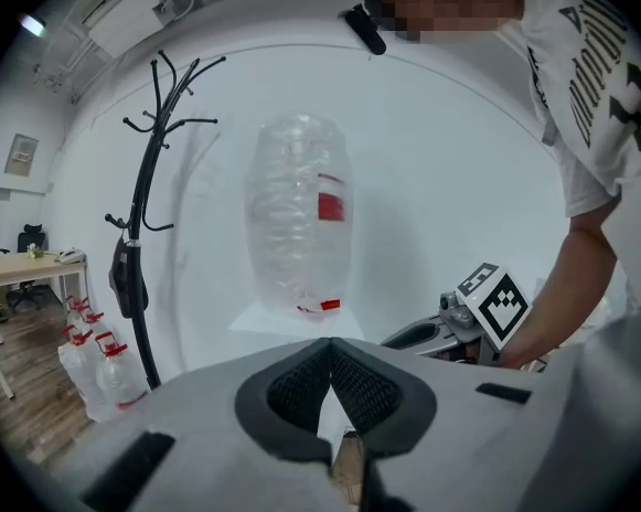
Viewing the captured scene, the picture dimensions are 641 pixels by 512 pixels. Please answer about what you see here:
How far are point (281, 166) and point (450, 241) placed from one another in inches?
27.76

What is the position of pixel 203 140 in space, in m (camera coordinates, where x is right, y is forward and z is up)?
(-0.544, 0.590, 0.531)

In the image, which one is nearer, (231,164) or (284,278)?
(284,278)

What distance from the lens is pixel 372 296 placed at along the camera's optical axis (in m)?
0.612

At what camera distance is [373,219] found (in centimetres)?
59.7

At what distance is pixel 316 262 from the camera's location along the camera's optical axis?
1.180 ft

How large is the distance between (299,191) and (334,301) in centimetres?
27.8

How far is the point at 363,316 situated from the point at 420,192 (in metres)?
0.552

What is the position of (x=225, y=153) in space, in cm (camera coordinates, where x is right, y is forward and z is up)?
(-40.6, 59.2, 43.3)

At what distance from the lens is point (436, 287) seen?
1.988 feet

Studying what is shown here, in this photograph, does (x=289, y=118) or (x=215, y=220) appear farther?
(x=215, y=220)

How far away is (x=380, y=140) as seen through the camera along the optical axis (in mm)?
578

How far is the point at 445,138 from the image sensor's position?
0.567 m

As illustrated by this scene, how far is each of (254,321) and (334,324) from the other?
0.636 ft

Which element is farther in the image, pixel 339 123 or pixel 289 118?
pixel 339 123

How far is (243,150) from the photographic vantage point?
590 mm

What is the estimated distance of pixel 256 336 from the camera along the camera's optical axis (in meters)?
0.317

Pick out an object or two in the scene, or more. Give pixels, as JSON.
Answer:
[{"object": "black coat stand", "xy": [137, 213]}, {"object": "big clear bottle", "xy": [300, 224]}]
